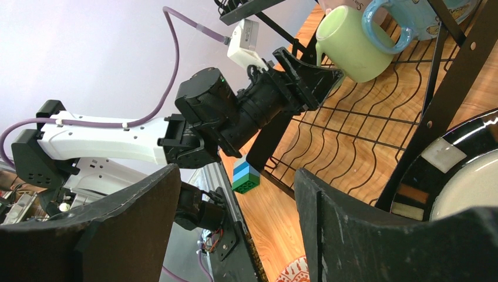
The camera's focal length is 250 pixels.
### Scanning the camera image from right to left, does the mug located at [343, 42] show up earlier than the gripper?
yes

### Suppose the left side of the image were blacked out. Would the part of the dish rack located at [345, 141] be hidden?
no

